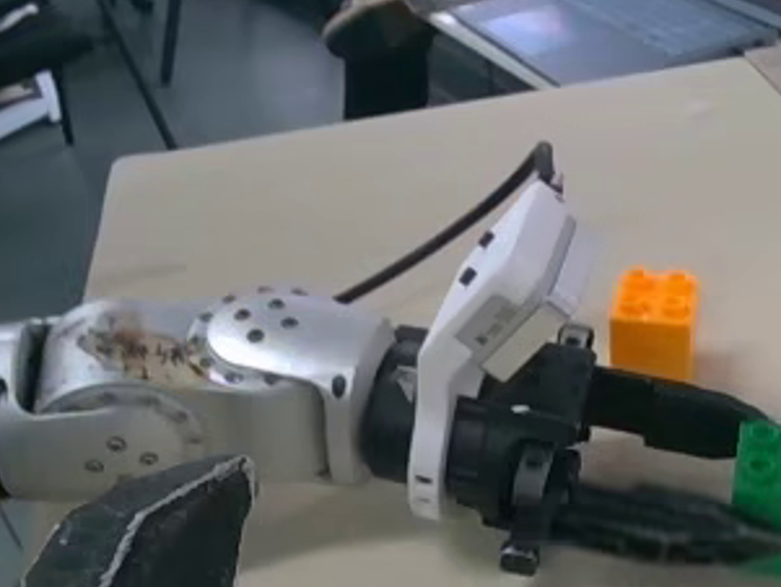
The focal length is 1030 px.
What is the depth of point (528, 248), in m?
0.283
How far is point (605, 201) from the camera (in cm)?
51.8
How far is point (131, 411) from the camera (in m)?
0.303
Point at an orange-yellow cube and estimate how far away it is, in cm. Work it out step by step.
Pixel: (655, 318)
Opposite edges: (608, 322), (694, 326)
Size in pixels = √((694 − 608)² + (326 − 322)²) = 86 px
Physical size ≈ 3.1 cm
Distance from the camera = focal length × physical size ÷ size in pixels = 1030 × 3.1 ÷ 86 = 37.1 cm
